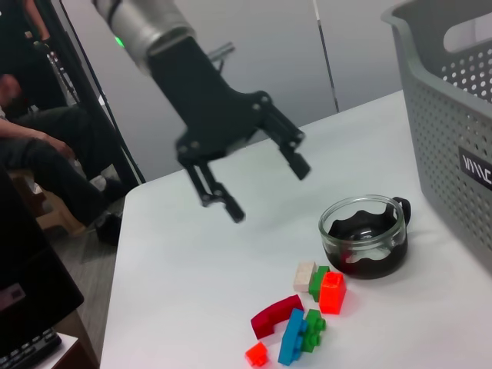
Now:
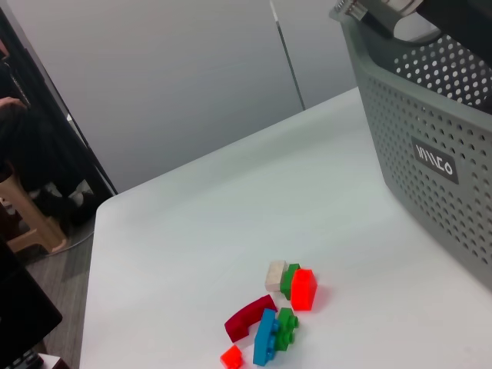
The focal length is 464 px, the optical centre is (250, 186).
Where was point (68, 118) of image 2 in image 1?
[101, 102]
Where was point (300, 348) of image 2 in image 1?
[327, 351]
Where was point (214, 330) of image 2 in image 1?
[240, 326]
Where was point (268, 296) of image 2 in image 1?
[296, 296]
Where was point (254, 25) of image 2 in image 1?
[294, 23]
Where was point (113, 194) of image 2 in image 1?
[138, 179]
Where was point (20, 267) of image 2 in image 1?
[48, 246]
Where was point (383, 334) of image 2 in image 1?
[413, 345]
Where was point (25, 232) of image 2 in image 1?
[49, 212]
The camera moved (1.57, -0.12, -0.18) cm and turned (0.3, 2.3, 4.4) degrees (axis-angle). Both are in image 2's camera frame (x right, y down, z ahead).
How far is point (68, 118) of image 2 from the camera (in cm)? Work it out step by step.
Match in image 1: (101, 102)
Lens distortion: small
With the camera's turn undone = (101, 102) rotated by (-0.3, -2.3, -4.4) degrees = (74, 116)
Parallax in x = 74 - 68 = 6 px, too small to triangulate
Depth ~ 106.0 cm
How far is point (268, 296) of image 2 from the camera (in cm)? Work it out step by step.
Match in image 1: (296, 296)
Lens distortion: small
With the camera's turn undone = (296, 296) rotated by (-0.3, -2.3, -4.4) degrees = (286, 295)
Parallax in x = 286 - 268 = 18 px
Pixels from centre = 286 - 250 = 36 px
Depth = (focal length * move right - pixels from centre * move ahead) / parallax = (464 * 1.57 - 36 * (-0.18)) / 18 = (728.48 - (-6.48)) / 18 = 734.96 / 18 = 40.8 cm
